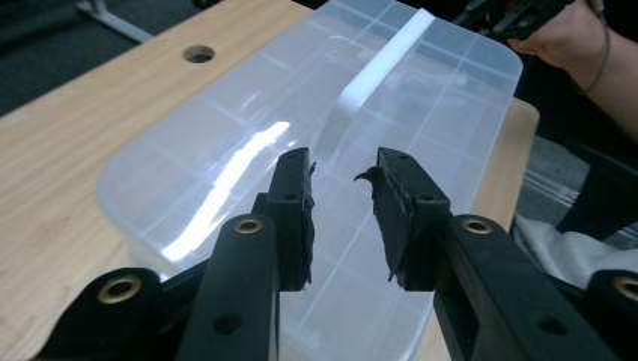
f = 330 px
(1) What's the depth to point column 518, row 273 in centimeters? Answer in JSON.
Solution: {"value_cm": 6.0}
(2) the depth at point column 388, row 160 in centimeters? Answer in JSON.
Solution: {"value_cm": 10.3}
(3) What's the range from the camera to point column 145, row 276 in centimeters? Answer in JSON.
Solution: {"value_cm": 6.3}
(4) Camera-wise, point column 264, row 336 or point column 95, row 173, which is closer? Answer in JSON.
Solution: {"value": "point column 264, row 336"}
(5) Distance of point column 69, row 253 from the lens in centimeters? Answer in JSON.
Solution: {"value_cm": 31.9}
